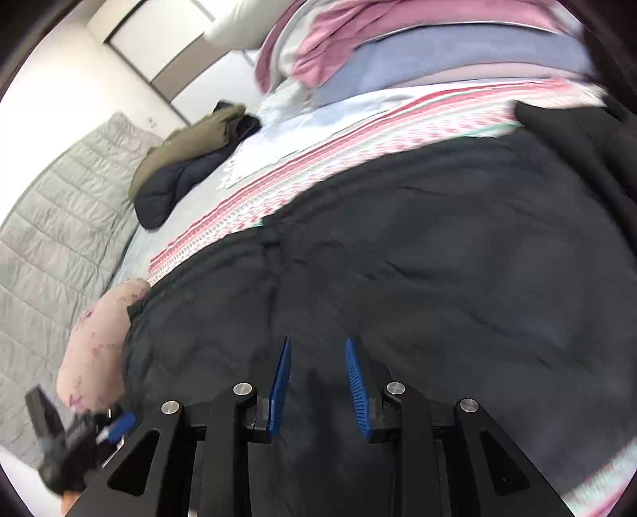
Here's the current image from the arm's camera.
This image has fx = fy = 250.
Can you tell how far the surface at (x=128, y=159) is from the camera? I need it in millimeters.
Approximately 898 mm.
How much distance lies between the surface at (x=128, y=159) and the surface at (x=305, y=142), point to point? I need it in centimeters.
Approximately 115.7 cm.
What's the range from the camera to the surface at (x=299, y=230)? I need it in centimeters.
Approximately 25.1 cm.
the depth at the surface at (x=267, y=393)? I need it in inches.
Approximately 2.9 in.
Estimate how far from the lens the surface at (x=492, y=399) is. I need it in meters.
Approximately 0.105 m.
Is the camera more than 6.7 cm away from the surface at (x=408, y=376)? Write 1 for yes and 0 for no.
1
